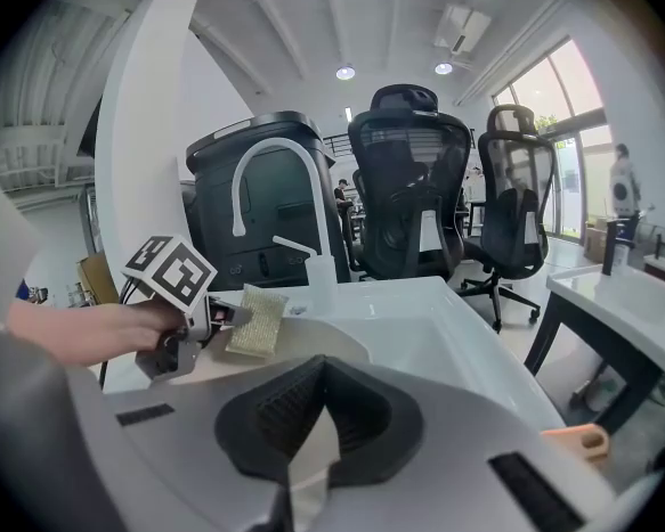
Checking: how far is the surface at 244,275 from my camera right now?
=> Roughly 0.583 m.
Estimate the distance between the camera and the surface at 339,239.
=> Roughly 0.621 m.
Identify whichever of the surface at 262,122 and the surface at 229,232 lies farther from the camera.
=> The surface at 229,232.
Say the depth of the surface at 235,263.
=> Roughly 0.574 m.
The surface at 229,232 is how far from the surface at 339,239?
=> Roughly 0.391 m.
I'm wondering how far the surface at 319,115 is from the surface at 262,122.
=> Roughly 5.646 m.
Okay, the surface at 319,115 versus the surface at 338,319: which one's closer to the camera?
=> The surface at 338,319.
